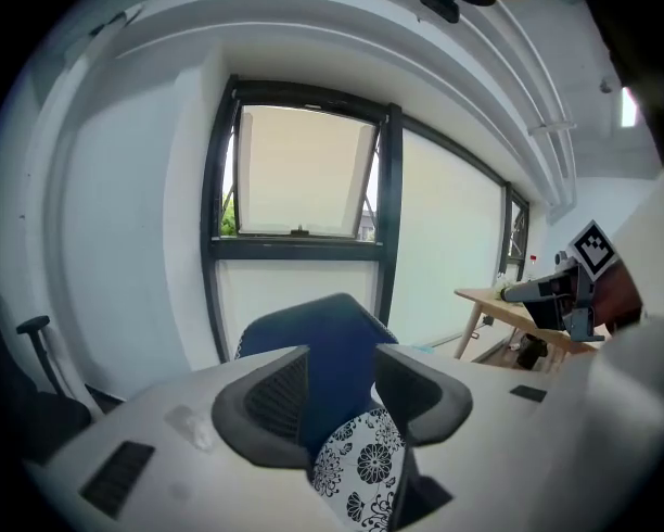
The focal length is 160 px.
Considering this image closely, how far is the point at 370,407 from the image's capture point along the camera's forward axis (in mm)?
367

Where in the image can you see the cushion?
[364, 471]

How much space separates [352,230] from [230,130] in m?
0.806

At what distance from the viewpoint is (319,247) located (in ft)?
2.490

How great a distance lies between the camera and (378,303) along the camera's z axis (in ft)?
2.893

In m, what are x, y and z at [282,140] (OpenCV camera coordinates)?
(-0.259, -0.648, 0.710)

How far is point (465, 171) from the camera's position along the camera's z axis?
93.2cm

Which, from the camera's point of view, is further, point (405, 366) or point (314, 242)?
point (314, 242)

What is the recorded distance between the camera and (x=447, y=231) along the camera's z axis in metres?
0.969

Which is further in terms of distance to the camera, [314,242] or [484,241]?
[484,241]

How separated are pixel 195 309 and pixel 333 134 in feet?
3.514

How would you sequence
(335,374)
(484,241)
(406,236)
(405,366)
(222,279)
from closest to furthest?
1. (405,366)
2. (335,374)
3. (222,279)
4. (406,236)
5. (484,241)

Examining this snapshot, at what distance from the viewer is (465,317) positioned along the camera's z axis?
1.261 metres

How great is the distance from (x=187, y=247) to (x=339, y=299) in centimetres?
54.1

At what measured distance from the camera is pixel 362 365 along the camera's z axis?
0.355 m

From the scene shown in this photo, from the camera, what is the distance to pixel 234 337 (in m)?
0.742

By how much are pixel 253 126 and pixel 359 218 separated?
2.540 ft

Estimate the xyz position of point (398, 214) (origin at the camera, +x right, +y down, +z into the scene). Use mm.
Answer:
(345, -269, 792)
